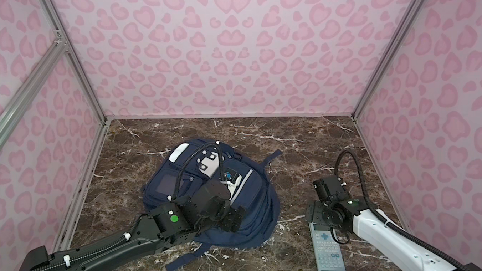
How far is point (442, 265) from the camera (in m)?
0.440
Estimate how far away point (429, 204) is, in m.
0.866
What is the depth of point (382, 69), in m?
1.047
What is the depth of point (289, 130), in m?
1.182
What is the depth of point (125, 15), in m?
0.918
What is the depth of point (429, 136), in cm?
86.9
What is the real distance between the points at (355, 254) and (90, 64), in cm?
116.9
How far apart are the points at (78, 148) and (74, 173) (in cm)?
10.3
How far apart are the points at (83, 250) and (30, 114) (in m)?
0.594
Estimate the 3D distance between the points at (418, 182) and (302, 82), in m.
0.554
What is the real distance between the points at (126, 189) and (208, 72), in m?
0.561
